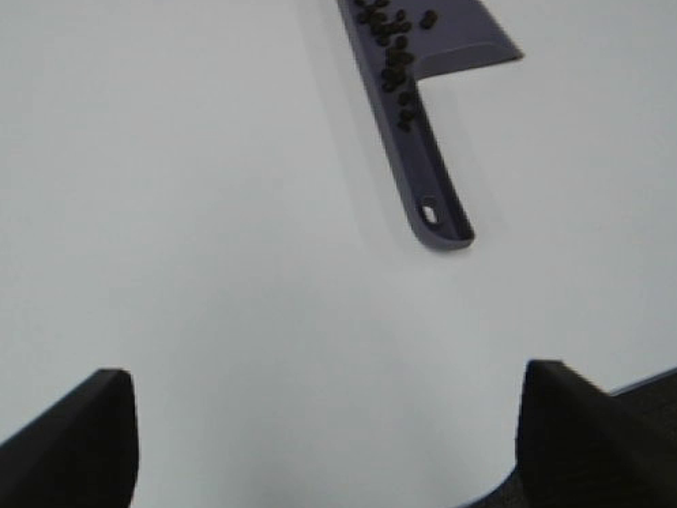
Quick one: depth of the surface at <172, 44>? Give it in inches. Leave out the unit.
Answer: 17.8
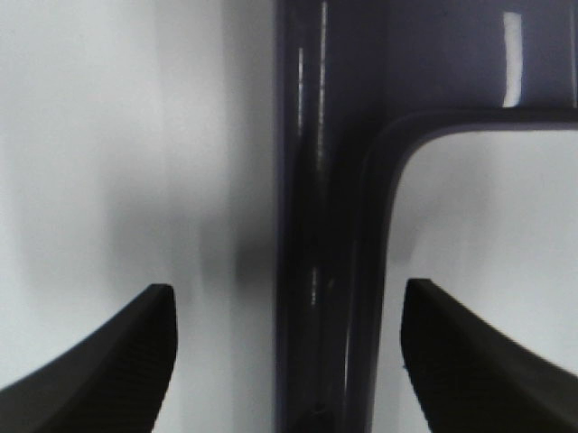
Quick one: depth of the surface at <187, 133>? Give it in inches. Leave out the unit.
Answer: 4.7
